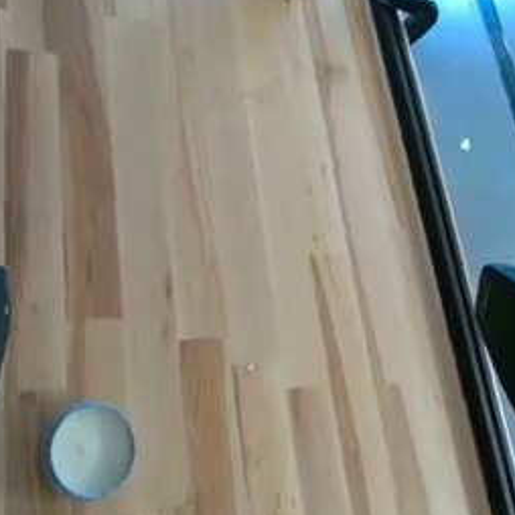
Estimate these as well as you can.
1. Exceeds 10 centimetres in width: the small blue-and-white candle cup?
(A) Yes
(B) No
(B)
